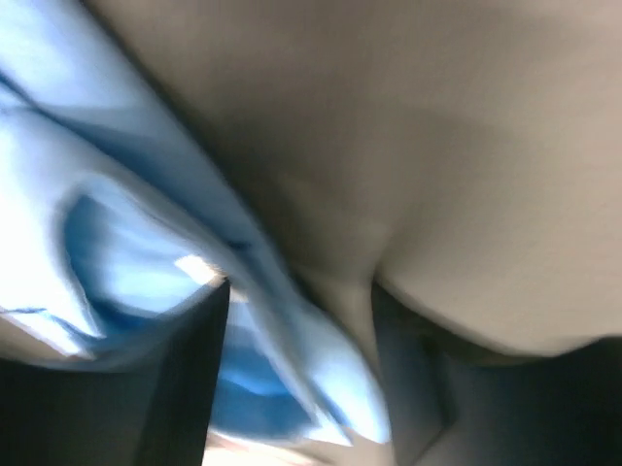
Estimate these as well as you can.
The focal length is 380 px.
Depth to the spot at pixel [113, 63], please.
10 cm
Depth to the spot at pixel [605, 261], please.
11 cm
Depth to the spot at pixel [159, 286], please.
14 cm
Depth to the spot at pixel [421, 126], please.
9 cm
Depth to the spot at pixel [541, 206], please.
10 cm
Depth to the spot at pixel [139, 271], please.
14 cm
